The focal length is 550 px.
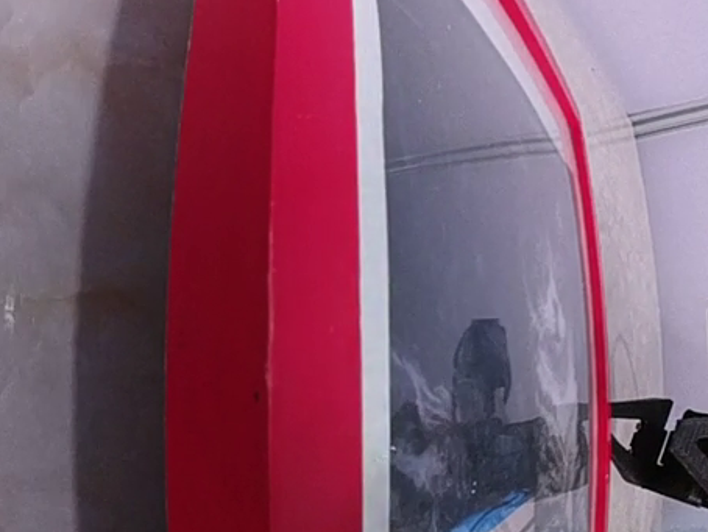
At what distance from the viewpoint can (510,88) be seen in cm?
26.2

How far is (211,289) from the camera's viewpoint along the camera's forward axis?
81mm

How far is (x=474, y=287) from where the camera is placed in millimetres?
184

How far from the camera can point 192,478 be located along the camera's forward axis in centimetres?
7.4

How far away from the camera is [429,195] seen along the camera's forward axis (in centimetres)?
16.6

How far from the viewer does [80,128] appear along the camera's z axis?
115mm

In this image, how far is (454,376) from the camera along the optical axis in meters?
0.162

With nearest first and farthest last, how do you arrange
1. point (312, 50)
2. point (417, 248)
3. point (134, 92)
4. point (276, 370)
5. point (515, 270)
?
point (276, 370) → point (312, 50) → point (134, 92) → point (417, 248) → point (515, 270)

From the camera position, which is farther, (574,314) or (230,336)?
(574,314)

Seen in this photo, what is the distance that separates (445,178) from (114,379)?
0.388 feet

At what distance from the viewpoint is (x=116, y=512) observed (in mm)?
106

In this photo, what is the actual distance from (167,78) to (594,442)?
11.90 inches

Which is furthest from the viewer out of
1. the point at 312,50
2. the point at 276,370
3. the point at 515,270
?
the point at 515,270

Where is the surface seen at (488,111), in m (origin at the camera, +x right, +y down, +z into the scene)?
(0.059, -0.067, 0.228)

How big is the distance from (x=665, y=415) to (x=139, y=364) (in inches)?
13.87

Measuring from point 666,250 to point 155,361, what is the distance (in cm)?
78.3

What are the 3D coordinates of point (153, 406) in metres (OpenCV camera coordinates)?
(-0.046, 0.032, 0.119)

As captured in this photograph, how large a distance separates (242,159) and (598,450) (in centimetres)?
30.9

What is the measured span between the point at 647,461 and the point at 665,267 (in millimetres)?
478

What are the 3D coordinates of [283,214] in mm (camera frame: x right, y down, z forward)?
(-11, -8, 82)

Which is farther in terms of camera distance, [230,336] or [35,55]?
[35,55]

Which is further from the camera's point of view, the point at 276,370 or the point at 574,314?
the point at 574,314

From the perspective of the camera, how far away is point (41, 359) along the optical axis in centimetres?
10.0
